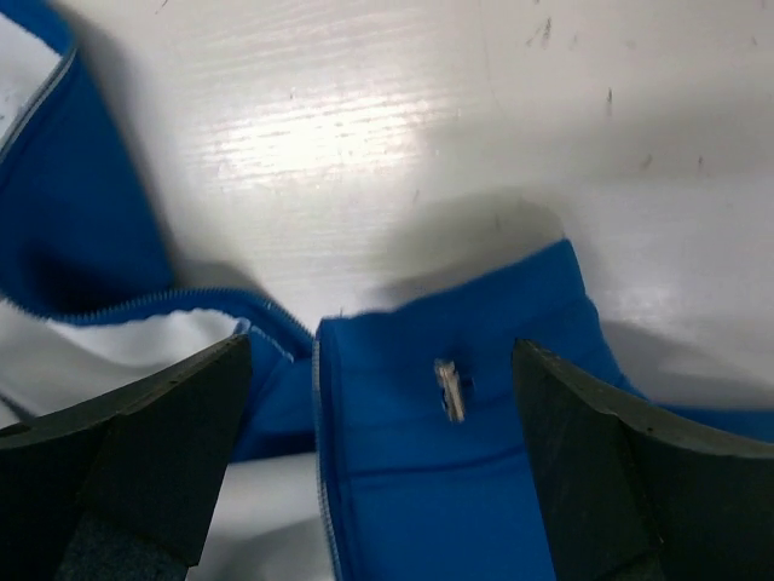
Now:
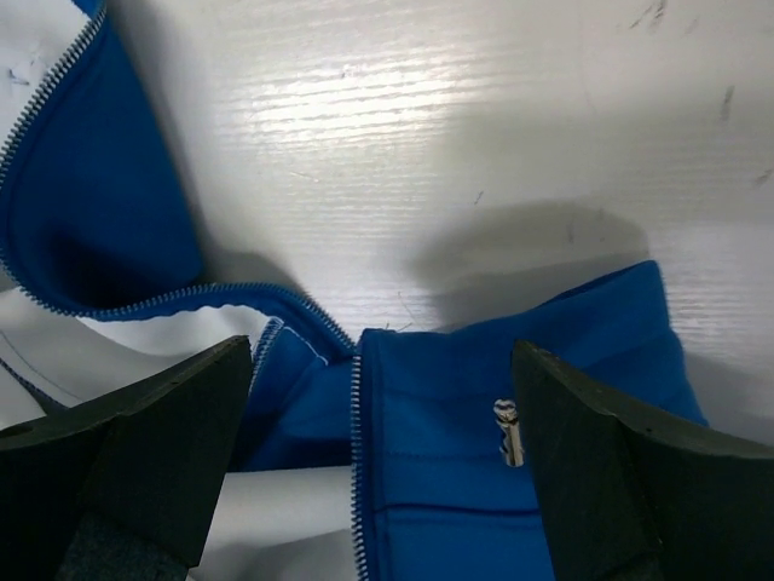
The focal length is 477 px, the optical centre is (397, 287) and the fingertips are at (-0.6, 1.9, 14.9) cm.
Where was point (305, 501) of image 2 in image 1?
[277, 487]
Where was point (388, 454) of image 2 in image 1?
[348, 427]
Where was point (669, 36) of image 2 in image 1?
[557, 51]
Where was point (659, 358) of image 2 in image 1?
[578, 321]
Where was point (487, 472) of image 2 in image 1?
[434, 430]
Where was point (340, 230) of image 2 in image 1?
[297, 234]
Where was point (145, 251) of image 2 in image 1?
[118, 262]
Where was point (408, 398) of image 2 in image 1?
[362, 375]
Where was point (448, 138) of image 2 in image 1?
[385, 146]
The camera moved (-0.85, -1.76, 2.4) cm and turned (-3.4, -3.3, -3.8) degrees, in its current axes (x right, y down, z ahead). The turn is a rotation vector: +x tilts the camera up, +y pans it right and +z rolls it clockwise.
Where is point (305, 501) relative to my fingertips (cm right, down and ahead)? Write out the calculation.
Same point in image 1: (277, 487)
Lens distortion: small
Without the rotation = (277, 487) rotated by (3.4, 3.3, 3.8) degrees = (297, 445)
Disparity in y = 445 - 501 = -56 px
Pixels from centre = 445 - 287 = 158 px
Depth = (focal length * move down - pixels from centre * move ahead) / disparity = (477 * (-1.76) - 158 * 2.4) / (-56) = (-839.52 - 379.2) / (-56) = -1218.72 / (-56) = 21.8 cm
Right of the camera ~ -4.3 cm
Down from the camera ~ 9.9 cm
From the fingertips = (right, down, depth) - fingertips = (-4.3, 9.9, 21.8) - (-0.6, 1.9, 14.9) = (-3.7, 8.0, 6.9) cm
Between the fingers? no
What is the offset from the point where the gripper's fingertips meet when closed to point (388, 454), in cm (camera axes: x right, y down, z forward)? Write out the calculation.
Same point in image 1: (348, 427)
Lens distortion: small
Without the rotation = (348, 427) rotated by (3.4, 3.3, 3.8) degrees = (368, 394)
Disparity in y = 394 - 454 = -60 px
Pixels from centre = 394 - 287 = 107 px
Depth = (focal length * move down - pixels from centre * move ahead) / disparity = (477 * (-1.76) - 107 * 2.4) / (-60) = (-839.52 - 256.8) / (-60) = -1096.32 / (-60) = 18.3 cm
Right of the camera = (x - centre x) * depth / focal length = (388 - 397) * 18.3 / 477 = -0.3 cm
Down from the camera = (y - centre y) * depth / focal length = (454 - 287) * 18.3 / 477 = 6.4 cm
From the fingertips = (right, down, depth) - fingertips = (-0.3, 6.4, 18.3) - (-0.6, 1.9, 14.9) = (0.3, 4.5, 3.4) cm
Between the fingers? no
